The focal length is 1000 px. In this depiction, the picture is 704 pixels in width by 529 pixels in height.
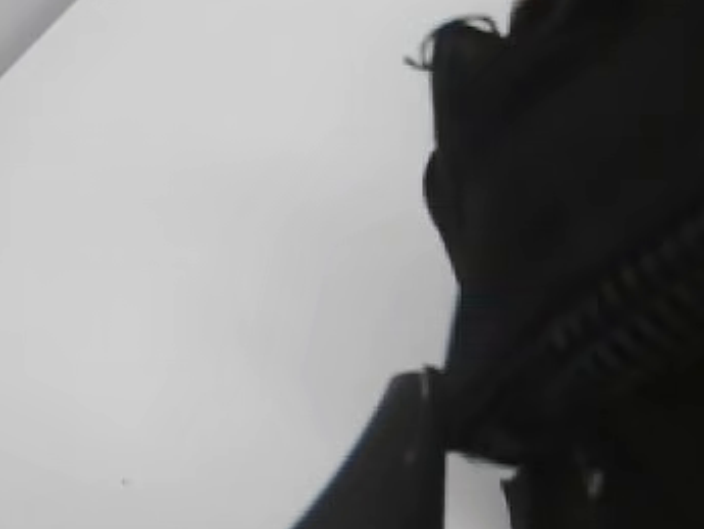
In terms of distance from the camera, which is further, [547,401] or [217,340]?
[217,340]

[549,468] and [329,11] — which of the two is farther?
[329,11]

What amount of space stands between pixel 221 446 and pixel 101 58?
0.189 metres

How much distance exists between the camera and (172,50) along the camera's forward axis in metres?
0.414

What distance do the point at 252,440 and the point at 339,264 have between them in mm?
62

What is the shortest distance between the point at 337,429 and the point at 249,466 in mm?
28

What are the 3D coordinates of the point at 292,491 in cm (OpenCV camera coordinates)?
(-1.6, 6.5, 30.0)

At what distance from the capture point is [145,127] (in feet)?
1.302

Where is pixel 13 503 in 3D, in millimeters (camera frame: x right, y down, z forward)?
(-104, 73, 335)

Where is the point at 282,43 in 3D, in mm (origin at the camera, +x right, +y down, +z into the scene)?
(-27, -86, 393)

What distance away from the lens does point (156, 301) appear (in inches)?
13.88

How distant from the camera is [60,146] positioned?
16.08 inches

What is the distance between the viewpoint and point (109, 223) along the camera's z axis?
0.379 m

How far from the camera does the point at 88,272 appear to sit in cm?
37.1

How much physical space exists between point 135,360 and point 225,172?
0.243ft

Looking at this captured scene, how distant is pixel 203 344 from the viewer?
0.337 m

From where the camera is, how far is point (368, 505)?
0.294 feet

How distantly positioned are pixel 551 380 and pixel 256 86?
12.35 inches

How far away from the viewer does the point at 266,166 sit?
14.41 inches

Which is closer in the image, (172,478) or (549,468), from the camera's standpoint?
(549,468)

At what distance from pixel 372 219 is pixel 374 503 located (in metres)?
0.251
